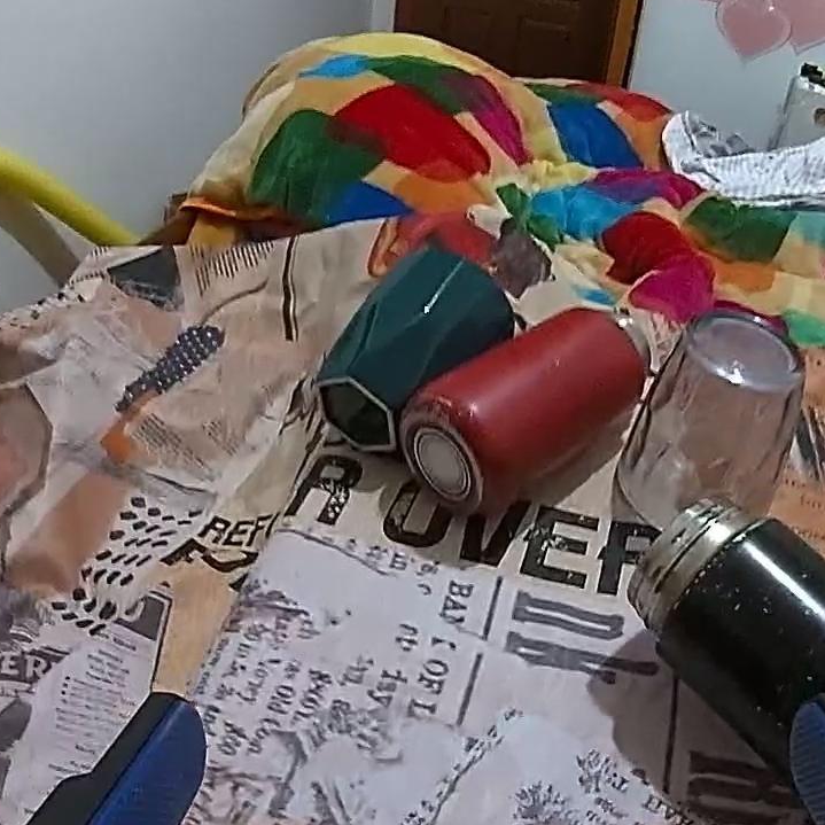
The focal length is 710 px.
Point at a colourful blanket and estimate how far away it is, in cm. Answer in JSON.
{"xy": [497, 141], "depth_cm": 77.0}
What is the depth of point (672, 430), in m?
0.284
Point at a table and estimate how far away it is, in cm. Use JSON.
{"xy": [382, 680], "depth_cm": 25.0}
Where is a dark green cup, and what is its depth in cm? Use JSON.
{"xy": [405, 348], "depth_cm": 30.1}
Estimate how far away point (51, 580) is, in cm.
34.2
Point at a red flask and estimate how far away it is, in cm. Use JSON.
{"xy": [519, 422], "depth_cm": 28.3}
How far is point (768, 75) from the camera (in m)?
1.731
